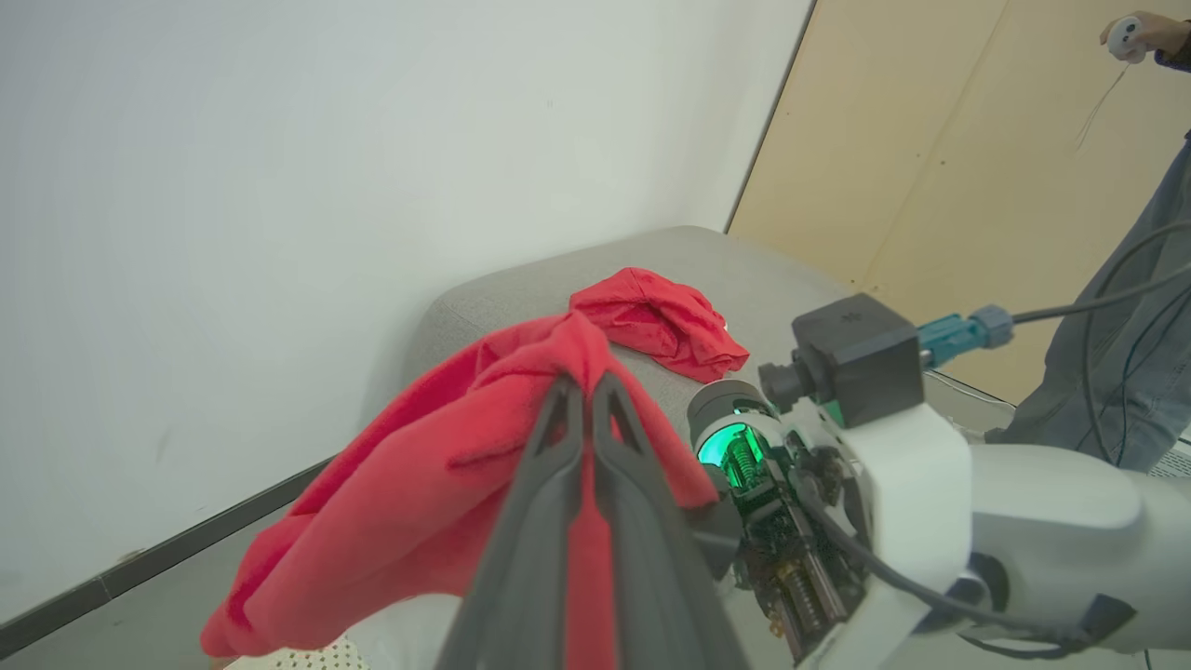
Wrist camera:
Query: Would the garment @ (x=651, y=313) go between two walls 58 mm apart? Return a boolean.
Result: False
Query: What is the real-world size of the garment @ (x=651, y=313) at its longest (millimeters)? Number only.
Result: 201
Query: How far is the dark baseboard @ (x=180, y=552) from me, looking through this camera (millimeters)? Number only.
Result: 528
